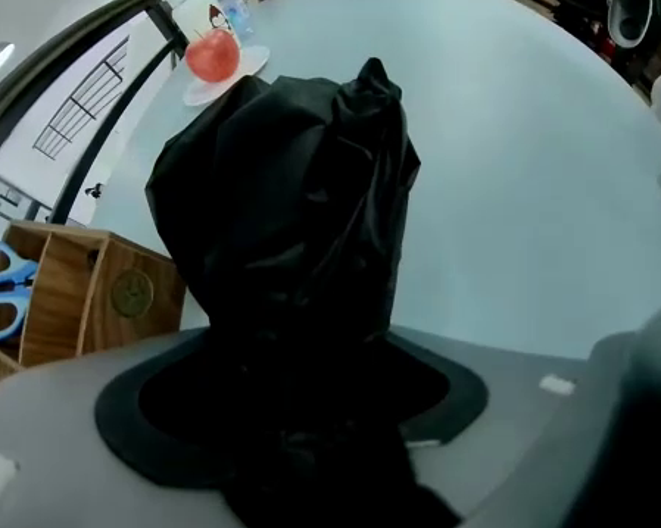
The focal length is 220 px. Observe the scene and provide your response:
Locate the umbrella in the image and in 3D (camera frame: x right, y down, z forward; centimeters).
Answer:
(281, 194), at (-1.5, -2.2, 6.7)

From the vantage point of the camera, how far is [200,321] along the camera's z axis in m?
0.140

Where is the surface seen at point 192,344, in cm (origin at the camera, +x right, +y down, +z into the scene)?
(-4.9, 3.2, 7.2)

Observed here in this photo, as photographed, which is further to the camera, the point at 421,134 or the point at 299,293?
the point at 421,134

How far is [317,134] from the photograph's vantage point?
0.065 metres

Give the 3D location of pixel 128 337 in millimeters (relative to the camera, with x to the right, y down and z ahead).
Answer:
(-117, 51, 102)

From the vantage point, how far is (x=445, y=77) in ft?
0.523

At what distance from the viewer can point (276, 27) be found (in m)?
0.271

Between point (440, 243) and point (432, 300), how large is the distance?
0.111 ft

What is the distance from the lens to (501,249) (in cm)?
11.8

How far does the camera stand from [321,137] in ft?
0.213

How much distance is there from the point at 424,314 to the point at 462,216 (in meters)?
0.063

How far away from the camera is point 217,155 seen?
6.1cm

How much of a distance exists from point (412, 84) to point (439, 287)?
0.605 feet

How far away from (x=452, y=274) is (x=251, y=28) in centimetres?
53.8

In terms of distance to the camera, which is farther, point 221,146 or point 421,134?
point 421,134

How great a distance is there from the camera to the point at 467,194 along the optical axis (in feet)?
0.428

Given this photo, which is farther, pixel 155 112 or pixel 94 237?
pixel 155 112
